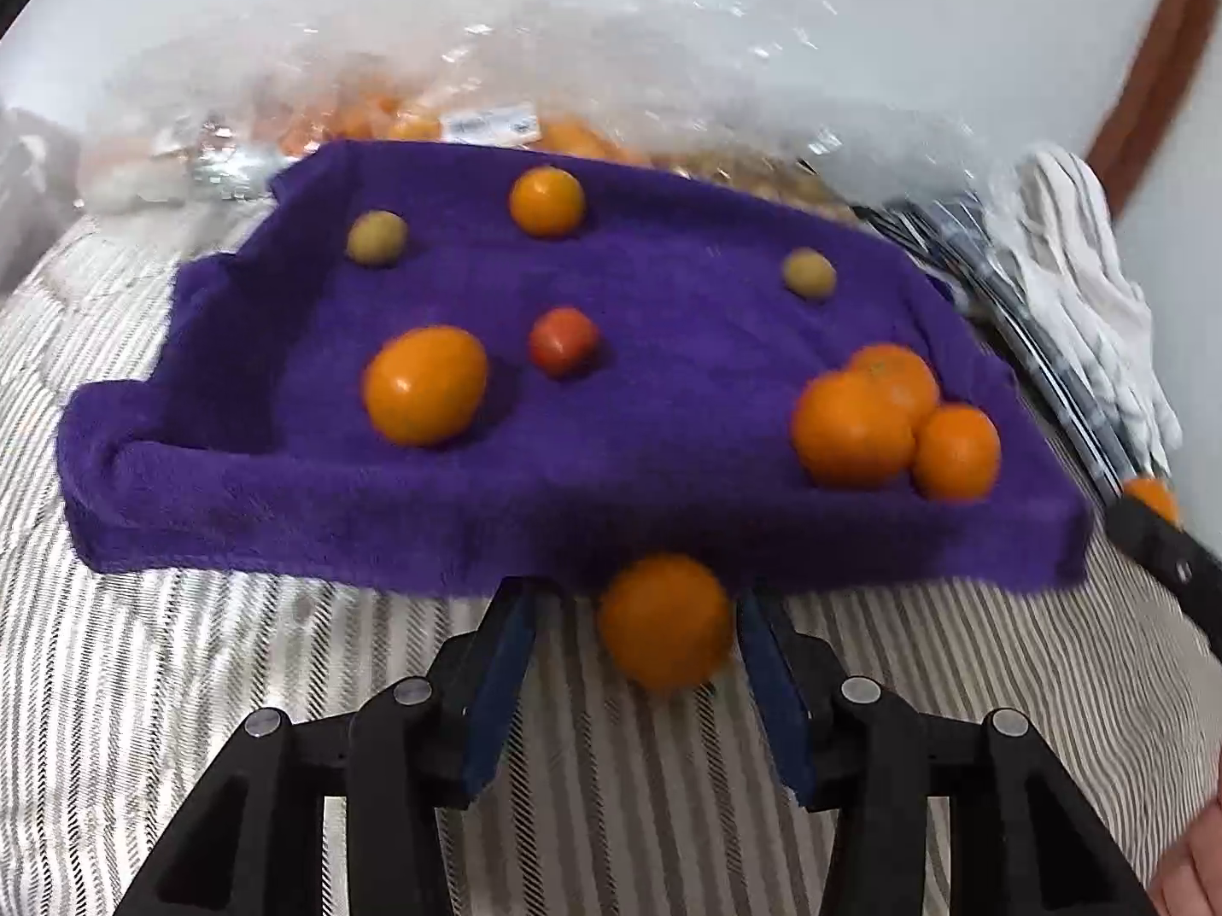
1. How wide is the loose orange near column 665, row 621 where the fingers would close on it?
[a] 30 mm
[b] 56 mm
a
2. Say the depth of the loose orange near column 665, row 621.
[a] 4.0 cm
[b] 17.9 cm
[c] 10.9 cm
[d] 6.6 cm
c
